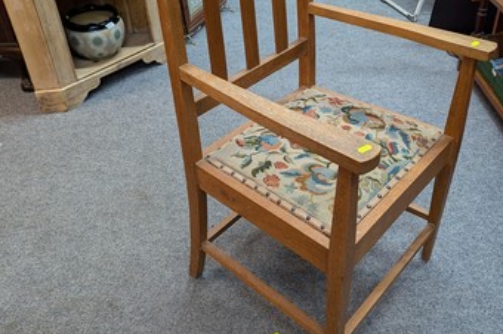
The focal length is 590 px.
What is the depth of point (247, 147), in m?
1.460
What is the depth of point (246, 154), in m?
1.437
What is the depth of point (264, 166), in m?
1.398
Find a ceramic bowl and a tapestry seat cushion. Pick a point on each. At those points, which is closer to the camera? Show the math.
Ceramic bowl: pixel (95, 31), depth ≈ 245.8 cm
Tapestry seat cushion: pixel (314, 170), depth ≈ 138.2 cm
Depths: 138.2 < 245.8
Answer: tapestry seat cushion
